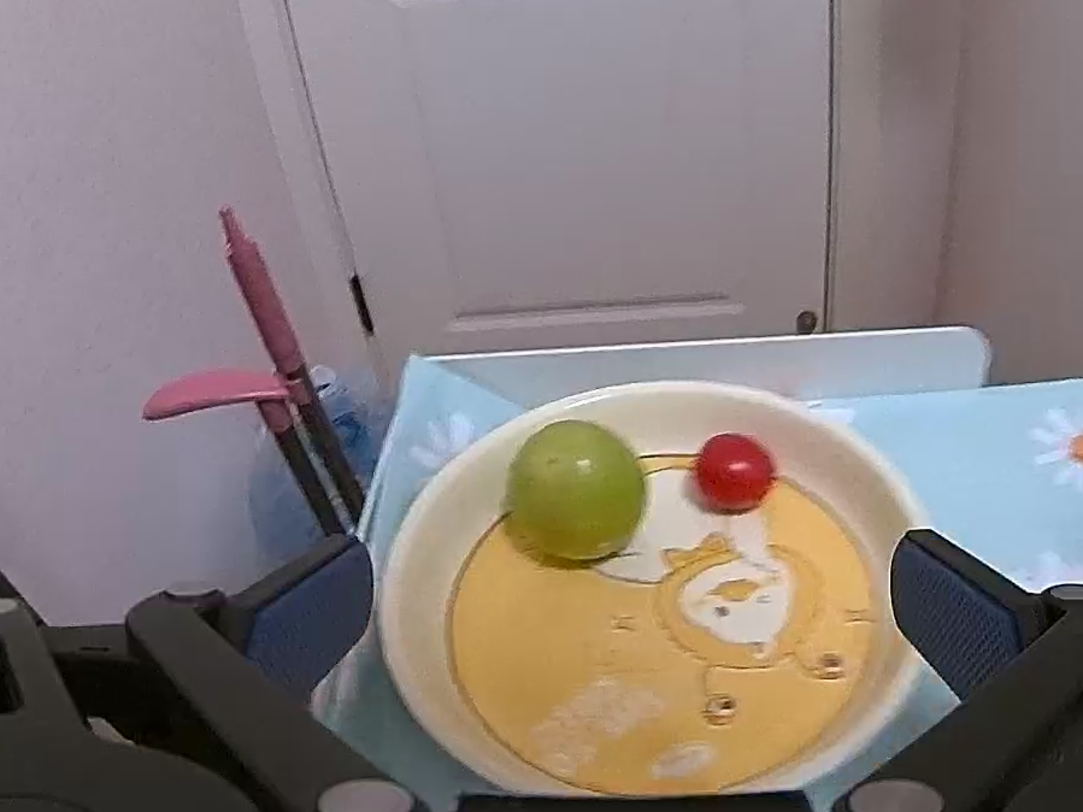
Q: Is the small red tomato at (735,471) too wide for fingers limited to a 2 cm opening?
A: Yes
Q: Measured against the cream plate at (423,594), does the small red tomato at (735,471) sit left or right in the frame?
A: Right
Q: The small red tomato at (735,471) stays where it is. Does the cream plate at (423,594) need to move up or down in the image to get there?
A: Up
